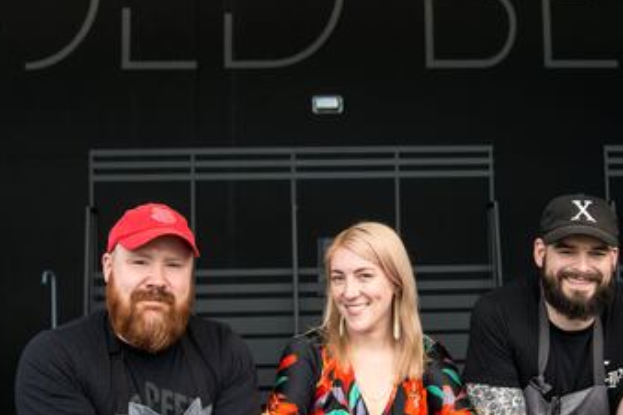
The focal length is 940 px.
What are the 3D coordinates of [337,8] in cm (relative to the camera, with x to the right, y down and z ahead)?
(19, -146, 686)

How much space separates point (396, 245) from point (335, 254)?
0.17 meters

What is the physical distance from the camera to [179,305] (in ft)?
7.25

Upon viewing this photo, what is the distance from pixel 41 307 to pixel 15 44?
1.88m

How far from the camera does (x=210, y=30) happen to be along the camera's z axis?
6.82m

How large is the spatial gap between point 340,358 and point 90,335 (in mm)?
667

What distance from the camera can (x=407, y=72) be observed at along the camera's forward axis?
6.83m

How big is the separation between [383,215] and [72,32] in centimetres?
258

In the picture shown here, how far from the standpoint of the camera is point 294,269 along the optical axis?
5756 millimetres

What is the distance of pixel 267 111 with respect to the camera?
6.77 meters

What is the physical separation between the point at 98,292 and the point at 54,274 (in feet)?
2.10

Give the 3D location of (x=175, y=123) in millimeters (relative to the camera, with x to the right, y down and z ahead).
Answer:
(-970, -598, 6746)

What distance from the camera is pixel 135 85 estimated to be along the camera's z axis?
22.2ft

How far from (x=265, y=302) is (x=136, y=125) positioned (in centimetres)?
181

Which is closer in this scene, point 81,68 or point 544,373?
point 544,373

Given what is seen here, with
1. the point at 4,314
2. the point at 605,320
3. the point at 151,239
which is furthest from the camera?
the point at 4,314

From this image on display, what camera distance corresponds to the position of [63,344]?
2.19 metres

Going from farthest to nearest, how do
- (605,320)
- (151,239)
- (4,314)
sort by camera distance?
(4,314)
(605,320)
(151,239)

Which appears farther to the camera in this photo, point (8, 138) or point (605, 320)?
point (8, 138)

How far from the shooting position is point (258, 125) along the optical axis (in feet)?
22.2

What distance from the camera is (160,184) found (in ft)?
21.8

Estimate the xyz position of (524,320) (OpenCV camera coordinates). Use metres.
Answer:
(0.60, 0.32, 2.59)

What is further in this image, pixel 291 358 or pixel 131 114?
pixel 131 114
